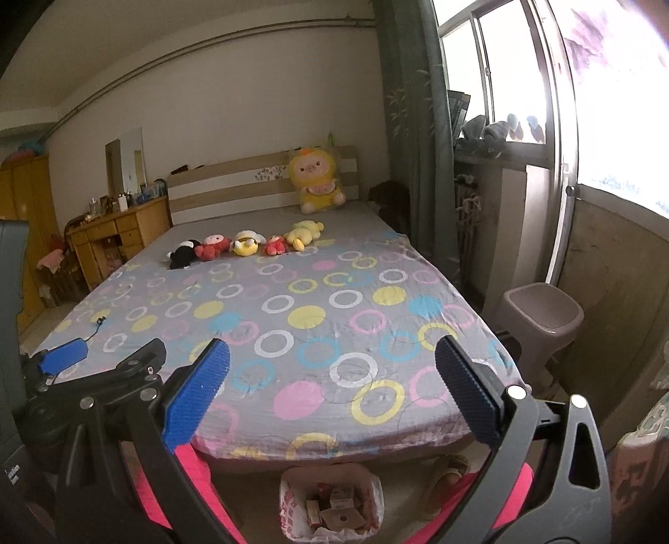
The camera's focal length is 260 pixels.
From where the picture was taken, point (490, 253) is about 46.4 in away.
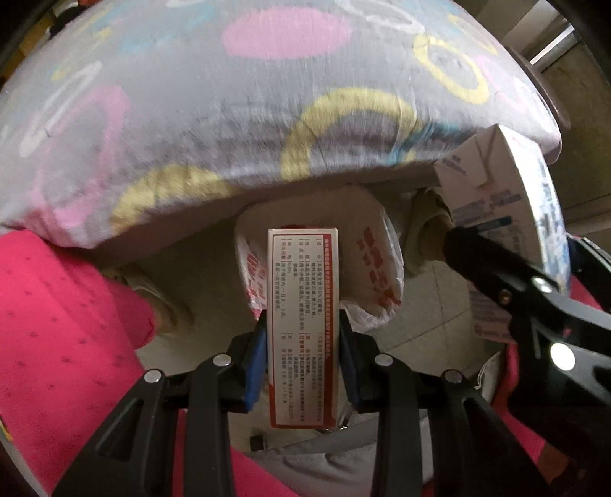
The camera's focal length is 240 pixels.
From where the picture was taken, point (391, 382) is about 2.5 in away.
